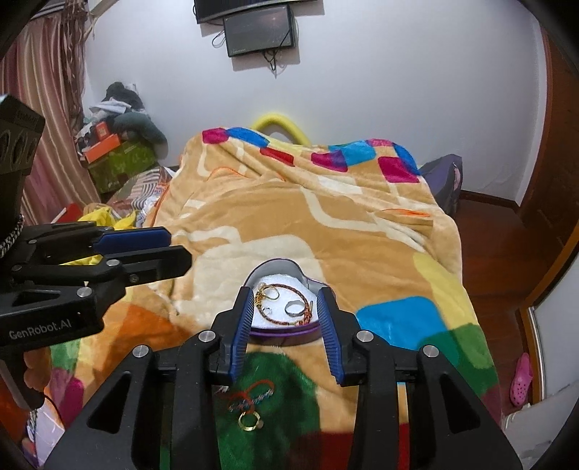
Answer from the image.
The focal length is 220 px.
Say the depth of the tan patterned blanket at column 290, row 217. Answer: 0.337 metres
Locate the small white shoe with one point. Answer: not found
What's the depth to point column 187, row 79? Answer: 1.146 metres
